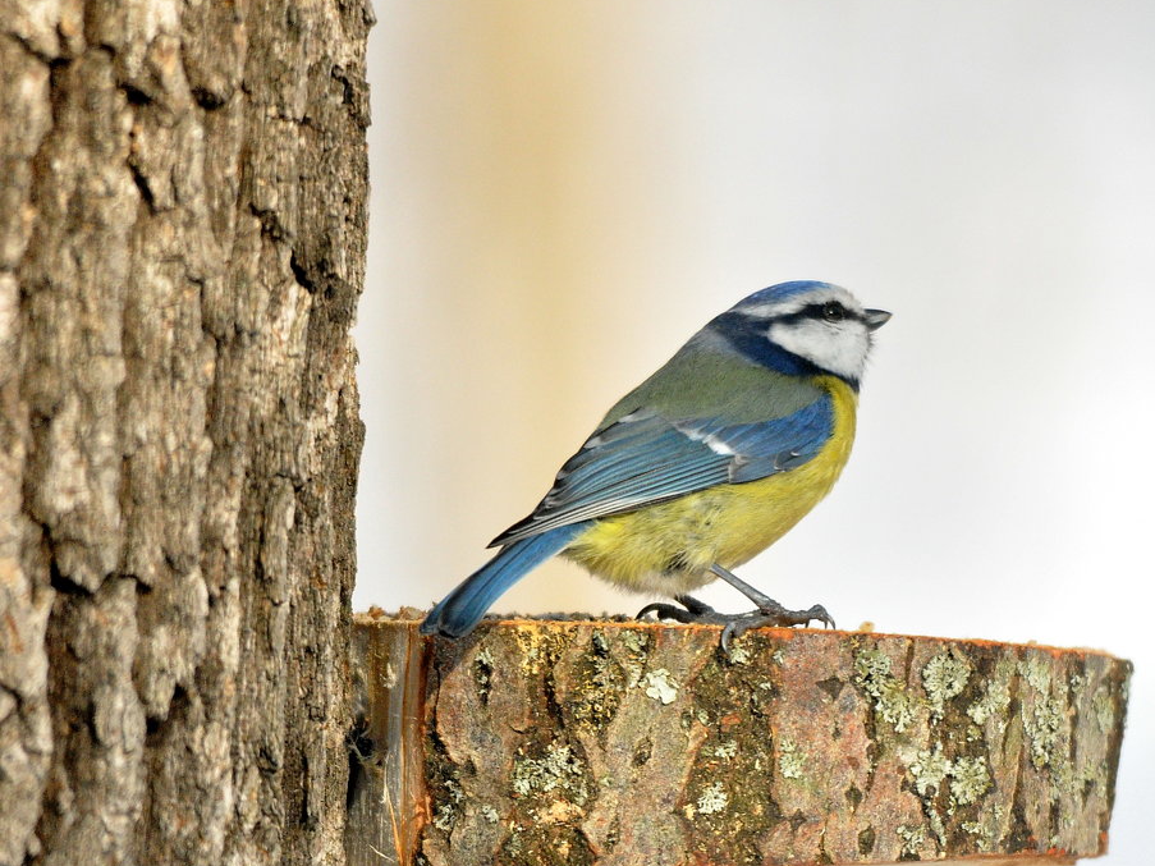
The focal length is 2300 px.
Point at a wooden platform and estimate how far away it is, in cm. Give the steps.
Pixel: (722, 757)
Edges: (360, 757), (1114, 751)
Span in the image = √((1114 - 360)² + (757 - 751)²) = 754 px
True span ≈ 13.0 cm
Distance = focal length × true span / span in the image = 2300 × 13.0 / 754 = 39.7 cm
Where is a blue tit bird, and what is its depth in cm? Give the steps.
Pixel: (701, 462)
Edges: (448, 636), (881, 310)
Span in the image = √((881 - 448)² + (636 - 310)²) = 542 px
True span ≈ 12.1 cm
Distance = focal length × true span / span in the image = 2300 × 12.1 / 542 = 51.3 cm
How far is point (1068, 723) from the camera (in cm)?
42.9
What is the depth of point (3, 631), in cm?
32.4
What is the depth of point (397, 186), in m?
0.670
